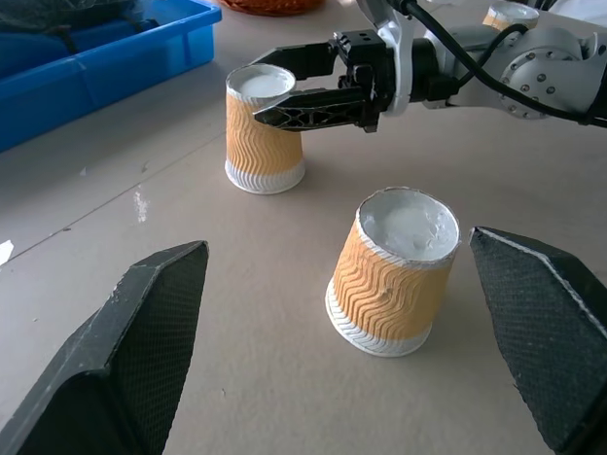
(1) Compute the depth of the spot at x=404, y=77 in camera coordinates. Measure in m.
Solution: Approximately 0.253 meters.
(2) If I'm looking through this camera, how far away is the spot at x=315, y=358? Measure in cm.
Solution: Approximately 23.0 centimeters.
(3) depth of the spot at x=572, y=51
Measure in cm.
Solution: Approximately 25.2 centimeters.
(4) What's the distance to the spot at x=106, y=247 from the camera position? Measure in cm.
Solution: Approximately 28.2 centimeters.
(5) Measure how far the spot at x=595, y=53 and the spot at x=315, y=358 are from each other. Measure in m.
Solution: Approximately 0.266 meters.
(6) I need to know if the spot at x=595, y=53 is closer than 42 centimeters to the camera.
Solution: Yes.
